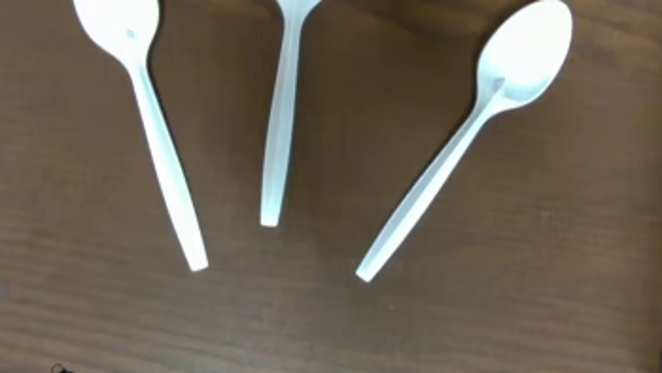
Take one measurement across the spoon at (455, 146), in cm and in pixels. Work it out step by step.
Actual size ≈ 17.0 cm
Edges: (360, 274), (563, 3)
Size in the image = √((563 − 360)² + (274 − 3)²) = 339 px
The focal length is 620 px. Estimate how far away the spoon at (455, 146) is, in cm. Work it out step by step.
Distance = focal length × actual size / size in the image = 620 × 17.0 / 339 = 31.1 cm
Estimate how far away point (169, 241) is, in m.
0.29
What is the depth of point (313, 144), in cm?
30.1
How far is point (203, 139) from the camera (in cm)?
29.6
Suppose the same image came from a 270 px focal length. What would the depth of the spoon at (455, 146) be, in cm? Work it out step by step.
Distance = focal length × actual size / size in the image = 270 × 17.0 / 339 = 13.5 cm
